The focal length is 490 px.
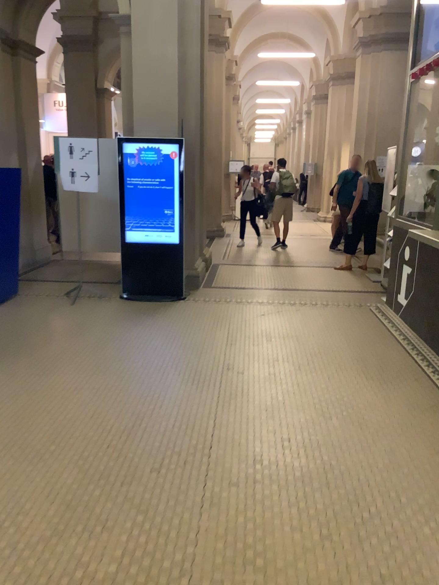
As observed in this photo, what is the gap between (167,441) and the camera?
8.79 feet

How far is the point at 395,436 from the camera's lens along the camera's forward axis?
2.77 meters

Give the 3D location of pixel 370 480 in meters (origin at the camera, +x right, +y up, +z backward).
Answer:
(0.74, -0.94, -2.38)

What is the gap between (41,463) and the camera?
2.45 m

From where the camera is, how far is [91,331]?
4.34 m

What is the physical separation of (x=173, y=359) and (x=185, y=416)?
89 cm

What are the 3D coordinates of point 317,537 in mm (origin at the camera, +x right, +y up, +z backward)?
(404, -1023, -1992)

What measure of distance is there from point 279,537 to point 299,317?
9.50 ft

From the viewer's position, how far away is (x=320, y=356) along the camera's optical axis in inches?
153

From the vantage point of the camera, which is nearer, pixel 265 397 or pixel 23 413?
pixel 23 413

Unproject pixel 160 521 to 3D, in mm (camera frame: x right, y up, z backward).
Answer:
(-248, -996, -2070)

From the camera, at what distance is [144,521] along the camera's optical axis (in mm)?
2068

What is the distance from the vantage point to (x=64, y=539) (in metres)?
1.96

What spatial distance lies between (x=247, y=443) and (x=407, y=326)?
243 cm

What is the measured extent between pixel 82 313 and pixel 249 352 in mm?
1825

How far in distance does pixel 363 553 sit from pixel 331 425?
3.24ft

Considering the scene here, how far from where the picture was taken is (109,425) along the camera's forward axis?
2.83 metres

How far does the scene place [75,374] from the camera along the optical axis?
3.49m

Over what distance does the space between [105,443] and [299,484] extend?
1.05m
